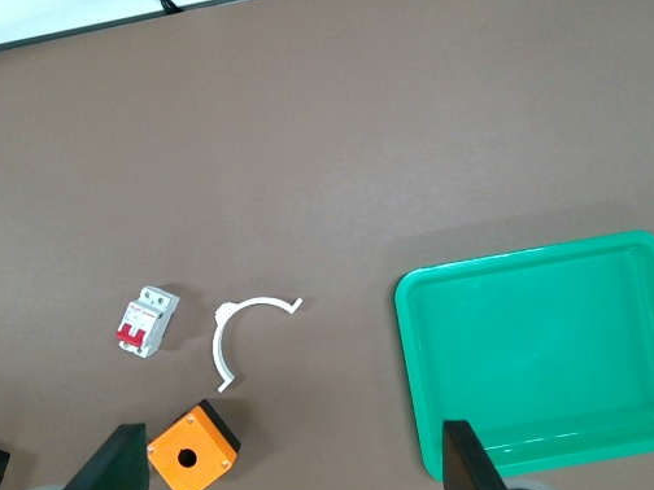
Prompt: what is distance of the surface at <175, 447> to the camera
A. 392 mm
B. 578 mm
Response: B.

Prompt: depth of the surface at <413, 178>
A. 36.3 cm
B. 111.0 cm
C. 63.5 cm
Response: C.

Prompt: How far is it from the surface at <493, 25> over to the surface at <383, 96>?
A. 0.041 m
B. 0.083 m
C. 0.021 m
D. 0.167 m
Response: D.

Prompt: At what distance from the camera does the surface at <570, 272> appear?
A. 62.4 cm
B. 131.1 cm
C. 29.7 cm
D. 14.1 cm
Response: A.

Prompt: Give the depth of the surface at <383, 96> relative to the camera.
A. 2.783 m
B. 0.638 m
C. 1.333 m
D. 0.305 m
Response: B.

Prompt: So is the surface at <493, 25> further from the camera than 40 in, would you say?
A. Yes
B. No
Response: B.

